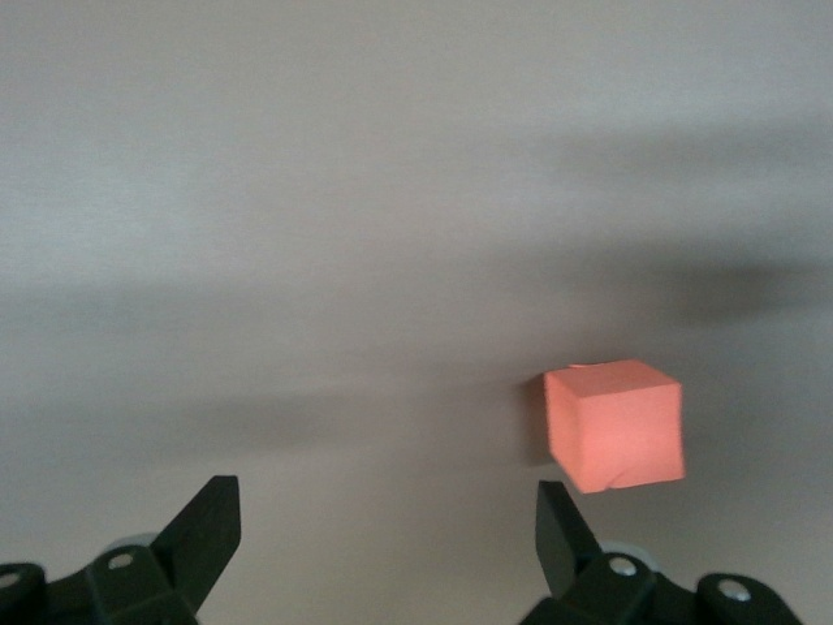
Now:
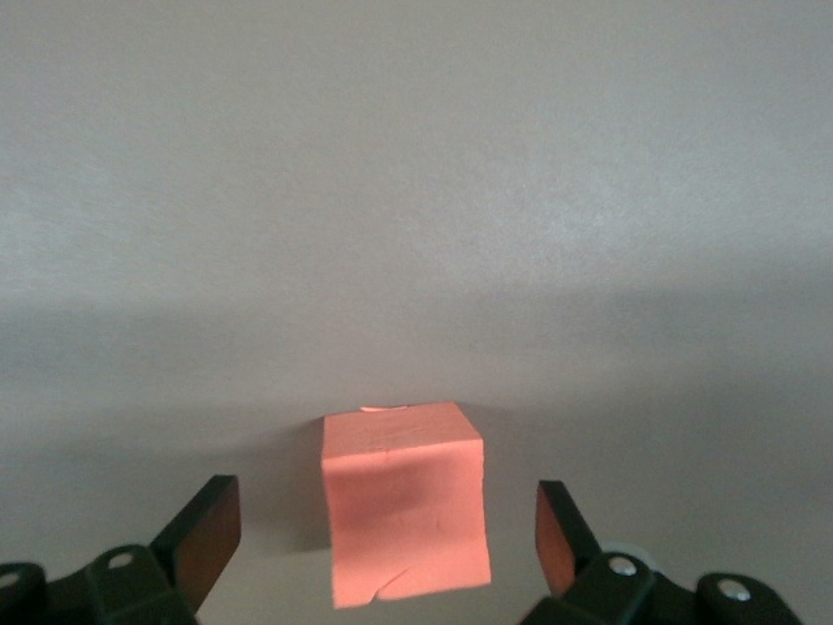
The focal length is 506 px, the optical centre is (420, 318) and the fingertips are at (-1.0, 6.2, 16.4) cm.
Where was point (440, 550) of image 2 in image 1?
[650, 457]
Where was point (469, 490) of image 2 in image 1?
[668, 418]
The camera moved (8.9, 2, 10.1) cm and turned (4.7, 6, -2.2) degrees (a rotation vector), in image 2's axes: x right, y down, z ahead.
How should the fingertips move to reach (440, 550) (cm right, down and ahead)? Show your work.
In image 1: (650, 457)
Lens distortion: small
Without the rotation = (650, 457) rotated by (-4.7, -6, 2.2) degrees = (588, 504)
Parallax in x = 588 − 440 = 148 px
Pixels from centre = 588 − 420 = 168 px
Depth = (focal length × move right − pixels from centre × move ahead) ÷ parallax = (506 × 8.9 − 168 × 10.1) ÷ 148 = (4503.4 − 1696.8) ÷ 148 = 2806.6 ÷ 148 = 19.0 cm
Right of the camera = (x − centre x) × depth ÷ focal length = (440 − 420) × 19.0 ÷ 506 = 0.8 cm
Down from the camera = (y − centre y) × depth ÷ focal length = (550 − 318) × 19.0 ÷ 506 = 8.7 cm
Offset = (right, down, depth) − fingertips = (0.8, 8.7, 19.0) − (-1.0, 6.2, 16.4) = (1.8, 2.5, 2.6) cm
Is that point where the fingertips would close? no
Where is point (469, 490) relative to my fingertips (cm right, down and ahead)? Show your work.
In image 1: (668, 418)
Lens distortion: small
Without the rotation = (668, 418) rotated by (-4.7, -6, 2.2) degrees = (605, 465)
Parallax in x = 605 − 469 = 136 px
Pixels from centre = 605 − 420 = 185 px
Depth = (focal length × move right − pixels from centre × move ahead) ÷ parallax = (506 × 8.9 − 185 × 10.1) ÷ 136 = (4503.4 − 1868.5) ÷ 136 = 2634.9 ÷ 136 = 19.4 cm
Right of the camera = (x − centre x) × depth ÷ focal length = (469 − 420) × 19.4 ÷ 506 = 1.9 cm
Down from the camera = (y − centre y) × depth ÷ focal length = (490 − 318) × 19.4 ÷ 506 = 6.6 cm
Offset = (right, down, depth) − fingertips = (1.9, 6.6, 19.4) − (-1.0, 6.2, 16.4) = (2.9, 0.4, 3.0) cm
Is that point where the fingertips would close? no
